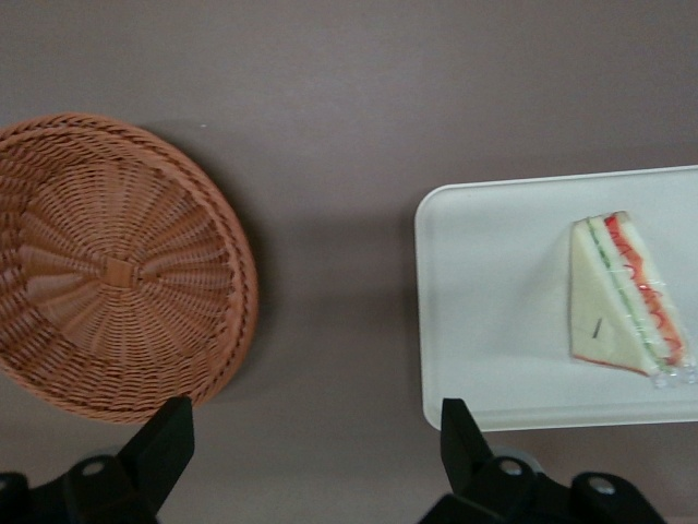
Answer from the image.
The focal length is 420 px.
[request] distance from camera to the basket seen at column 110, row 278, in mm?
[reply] Approximately 422 millimeters.
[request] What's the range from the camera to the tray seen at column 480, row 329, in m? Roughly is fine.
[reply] About 0.43 meters from the camera.
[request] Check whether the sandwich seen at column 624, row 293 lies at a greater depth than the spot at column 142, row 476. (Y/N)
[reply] Y
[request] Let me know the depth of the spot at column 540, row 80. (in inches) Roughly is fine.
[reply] Looks like 14 inches.
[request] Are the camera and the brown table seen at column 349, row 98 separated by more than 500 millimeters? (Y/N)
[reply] N
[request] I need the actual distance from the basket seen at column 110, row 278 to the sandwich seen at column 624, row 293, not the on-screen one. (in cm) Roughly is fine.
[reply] About 47 centimeters, straight-line.
